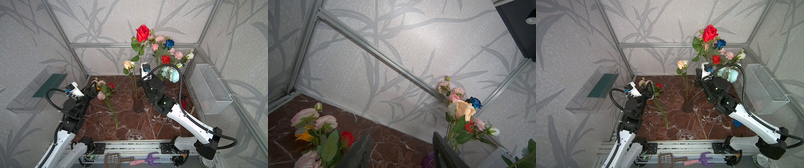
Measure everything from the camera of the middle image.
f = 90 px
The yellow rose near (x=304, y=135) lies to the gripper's left.
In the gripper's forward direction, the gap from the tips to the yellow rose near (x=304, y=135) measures 16.3 cm.
